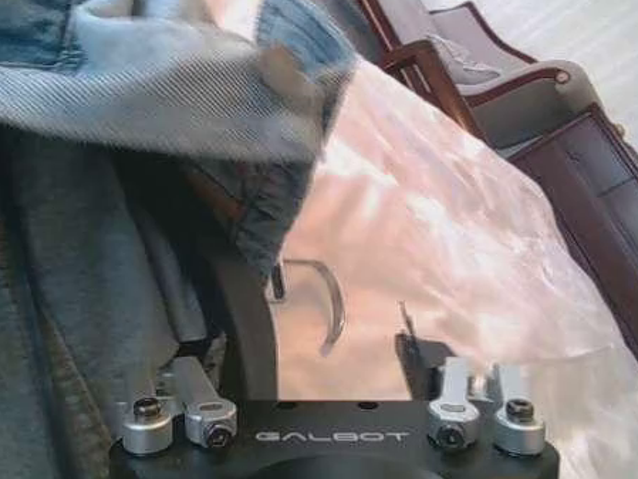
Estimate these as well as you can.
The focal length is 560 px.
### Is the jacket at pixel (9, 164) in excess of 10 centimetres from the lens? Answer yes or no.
yes

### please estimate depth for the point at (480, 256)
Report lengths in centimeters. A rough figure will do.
69 centimetres

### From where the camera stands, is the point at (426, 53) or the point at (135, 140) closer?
the point at (135, 140)

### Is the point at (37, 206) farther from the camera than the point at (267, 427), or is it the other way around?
the point at (37, 206)

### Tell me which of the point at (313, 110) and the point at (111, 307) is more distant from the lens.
the point at (111, 307)

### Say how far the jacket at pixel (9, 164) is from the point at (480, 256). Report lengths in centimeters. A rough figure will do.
58 centimetres

